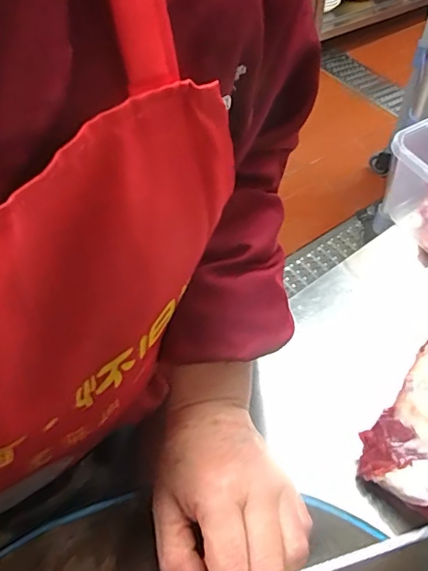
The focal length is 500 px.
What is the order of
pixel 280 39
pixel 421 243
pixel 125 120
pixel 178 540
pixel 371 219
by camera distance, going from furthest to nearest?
pixel 371 219 → pixel 421 243 → pixel 178 540 → pixel 280 39 → pixel 125 120

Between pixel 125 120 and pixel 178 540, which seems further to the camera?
pixel 178 540

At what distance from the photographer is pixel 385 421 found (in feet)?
1.291

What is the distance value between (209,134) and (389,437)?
0.286 metres

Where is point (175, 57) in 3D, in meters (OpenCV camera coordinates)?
(-0.014, -0.084, 0.179)

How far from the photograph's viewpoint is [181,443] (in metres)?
0.318

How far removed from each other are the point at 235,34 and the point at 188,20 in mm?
22

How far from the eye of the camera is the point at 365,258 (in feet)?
2.010

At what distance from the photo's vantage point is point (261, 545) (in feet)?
0.913

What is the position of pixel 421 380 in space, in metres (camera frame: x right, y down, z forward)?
(0.165, 0.074, 0.393)

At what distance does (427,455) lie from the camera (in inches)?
14.63

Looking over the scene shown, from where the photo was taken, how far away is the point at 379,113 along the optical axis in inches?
80.53

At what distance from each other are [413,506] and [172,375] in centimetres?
19.2

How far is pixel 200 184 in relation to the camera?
0.220 metres

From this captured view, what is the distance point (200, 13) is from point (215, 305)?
0.180 meters

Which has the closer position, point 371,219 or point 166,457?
point 166,457

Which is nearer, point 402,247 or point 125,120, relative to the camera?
point 125,120

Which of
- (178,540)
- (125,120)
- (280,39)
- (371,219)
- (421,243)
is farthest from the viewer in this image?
(371,219)

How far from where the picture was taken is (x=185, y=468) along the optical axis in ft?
0.989

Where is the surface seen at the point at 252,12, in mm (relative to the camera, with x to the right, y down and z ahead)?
(15, -109, 188)

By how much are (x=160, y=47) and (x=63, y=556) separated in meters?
0.288

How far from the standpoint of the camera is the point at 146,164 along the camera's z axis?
187mm

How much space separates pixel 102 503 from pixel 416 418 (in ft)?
0.732
